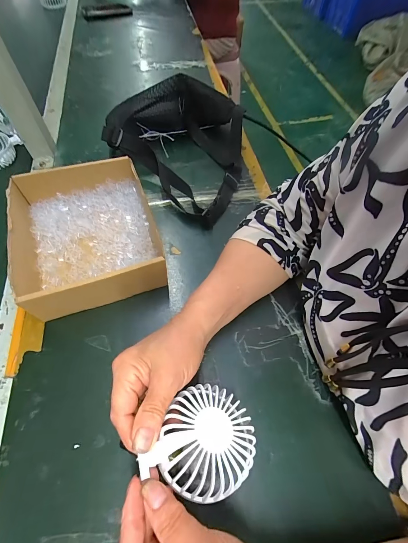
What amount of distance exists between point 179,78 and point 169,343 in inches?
18.88

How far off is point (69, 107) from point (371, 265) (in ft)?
2.195

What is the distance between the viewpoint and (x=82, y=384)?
0.305 metres

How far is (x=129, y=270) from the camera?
1.012ft

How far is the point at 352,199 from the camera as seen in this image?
255 mm

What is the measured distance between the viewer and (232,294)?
0.996 ft

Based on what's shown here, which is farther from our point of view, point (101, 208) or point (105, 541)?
point (101, 208)

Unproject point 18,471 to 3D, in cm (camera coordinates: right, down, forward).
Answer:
(-18.2, 19.7, 25.7)

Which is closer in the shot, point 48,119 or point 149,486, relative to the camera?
point 149,486

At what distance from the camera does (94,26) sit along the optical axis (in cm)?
79.6

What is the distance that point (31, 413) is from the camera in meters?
0.285

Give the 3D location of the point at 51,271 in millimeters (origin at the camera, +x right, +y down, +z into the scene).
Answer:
(-216, 0, 371)

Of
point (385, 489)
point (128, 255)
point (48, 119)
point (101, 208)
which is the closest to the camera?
point (385, 489)

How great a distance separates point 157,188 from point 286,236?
26.5 centimetres

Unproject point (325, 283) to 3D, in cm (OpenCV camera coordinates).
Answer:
(13.7, 1.3, 29.4)

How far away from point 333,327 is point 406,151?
0.177 metres

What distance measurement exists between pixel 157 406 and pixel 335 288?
0.707 ft

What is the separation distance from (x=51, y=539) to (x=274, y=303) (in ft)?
1.103

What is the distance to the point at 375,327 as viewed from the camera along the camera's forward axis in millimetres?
254

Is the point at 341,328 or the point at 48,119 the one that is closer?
the point at 341,328

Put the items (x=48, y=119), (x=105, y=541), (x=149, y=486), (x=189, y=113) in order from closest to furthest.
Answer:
(x=149, y=486), (x=105, y=541), (x=189, y=113), (x=48, y=119)

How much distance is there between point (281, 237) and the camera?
0.329m

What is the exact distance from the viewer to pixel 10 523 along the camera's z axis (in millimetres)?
237
